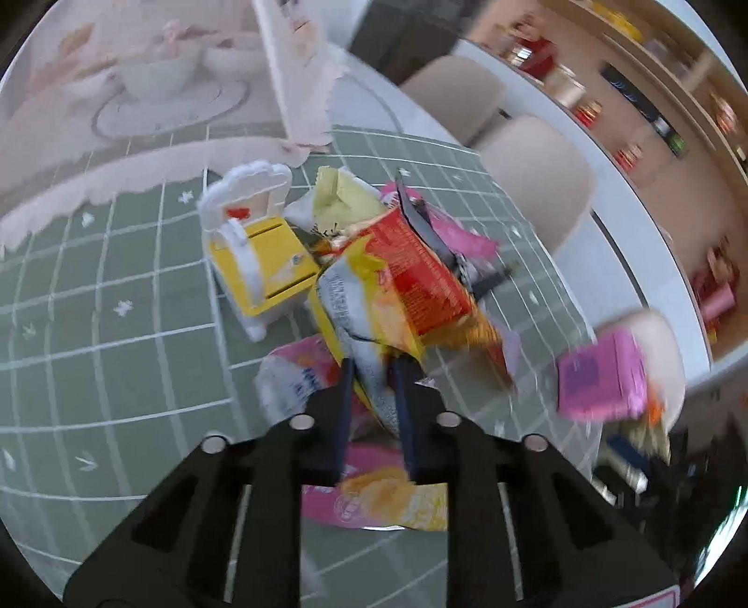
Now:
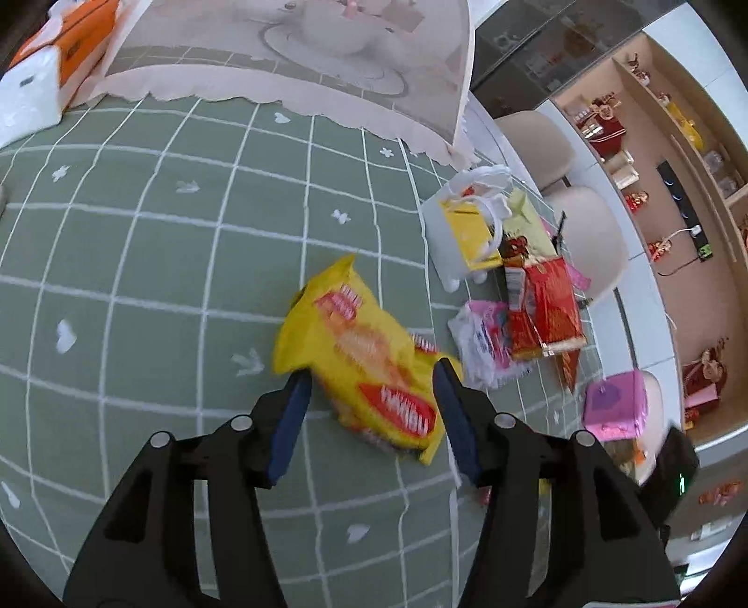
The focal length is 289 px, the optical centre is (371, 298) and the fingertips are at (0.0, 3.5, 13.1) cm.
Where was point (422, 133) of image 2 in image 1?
[244, 146]
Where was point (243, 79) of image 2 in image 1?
[59, 195]
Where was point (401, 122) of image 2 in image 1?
[212, 148]
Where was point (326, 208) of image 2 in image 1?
[110, 305]
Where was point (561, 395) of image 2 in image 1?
[503, 399]
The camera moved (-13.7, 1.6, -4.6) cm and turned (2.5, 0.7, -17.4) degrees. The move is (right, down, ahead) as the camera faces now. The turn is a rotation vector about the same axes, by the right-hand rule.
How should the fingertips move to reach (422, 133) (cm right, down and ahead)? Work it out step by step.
Match in image 1: (244, 146)
Lens distortion: too large to triangulate
Depth by eye: about 27.7 cm
Right of the camera: about 5.7 cm
Down from the camera: about -18.2 cm
Offset = (right, down, depth) - fingertips = (5.7, -18.2, 27.7) - (0.0, 3.5, 13.1) = (5.7, -21.7, 14.6) cm
Would the fingertips close on that exact spot? no
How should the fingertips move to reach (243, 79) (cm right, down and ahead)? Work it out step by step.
Match in image 1: (59, 195)
Lens distortion: too large to triangulate
Depth by eye: about 17.3 cm
Right of the camera: about -10.8 cm
Down from the camera: about -18.6 cm
Offset = (right, down, depth) - fingertips = (-10.8, -18.6, 17.3) - (0.0, 3.5, 13.1) = (-10.8, -22.1, 4.2) cm
Would the fingertips close on that exact spot? no
